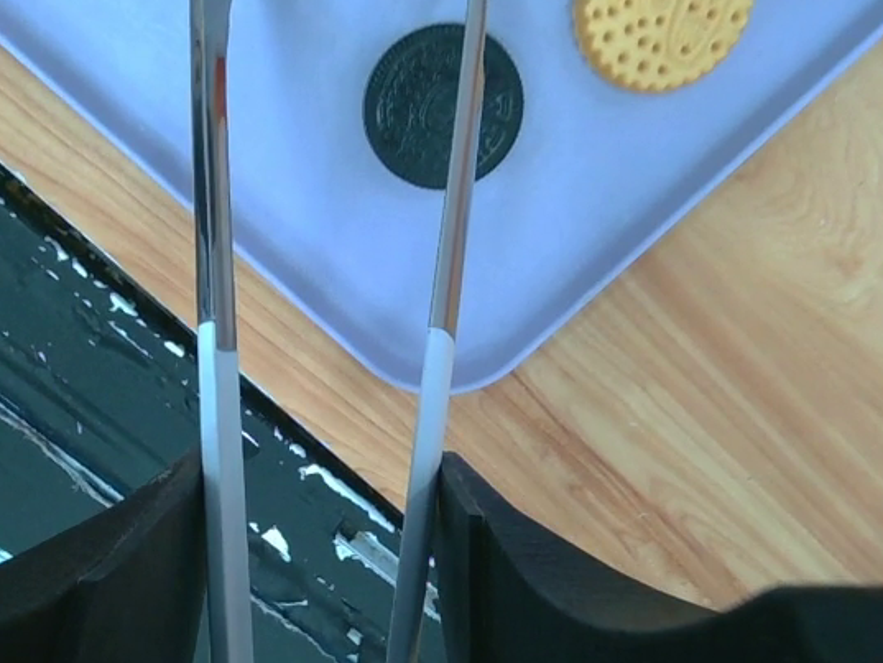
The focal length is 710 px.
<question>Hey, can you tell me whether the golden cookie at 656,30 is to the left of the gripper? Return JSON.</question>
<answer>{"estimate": false}</answer>
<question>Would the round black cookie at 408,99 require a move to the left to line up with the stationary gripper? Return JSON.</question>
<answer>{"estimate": true}</answer>
